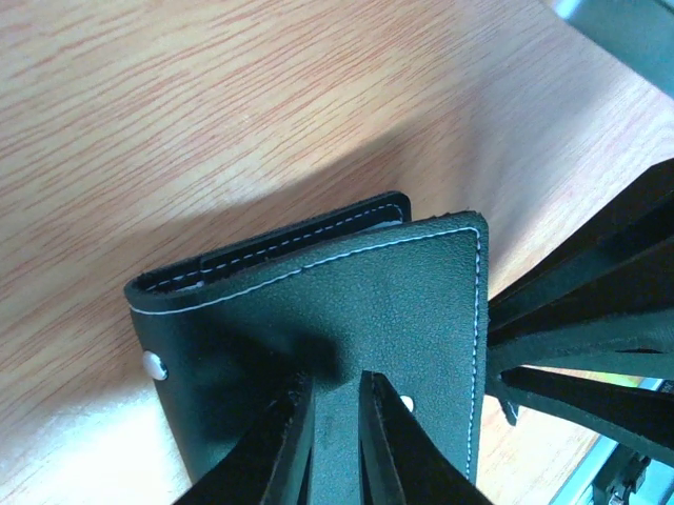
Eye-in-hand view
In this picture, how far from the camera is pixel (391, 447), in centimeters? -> Close to 6.1 centimeters.
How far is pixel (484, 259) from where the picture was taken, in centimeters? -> Maybe 9.9 centimeters.
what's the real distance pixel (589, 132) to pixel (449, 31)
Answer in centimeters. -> Straight line: 9.0 centimeters.
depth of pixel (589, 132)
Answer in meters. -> It's roughly 0.161 meters from the lens.
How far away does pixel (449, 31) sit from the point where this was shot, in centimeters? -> 10.6 centimeters.
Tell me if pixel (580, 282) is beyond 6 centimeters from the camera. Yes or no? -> Yes.
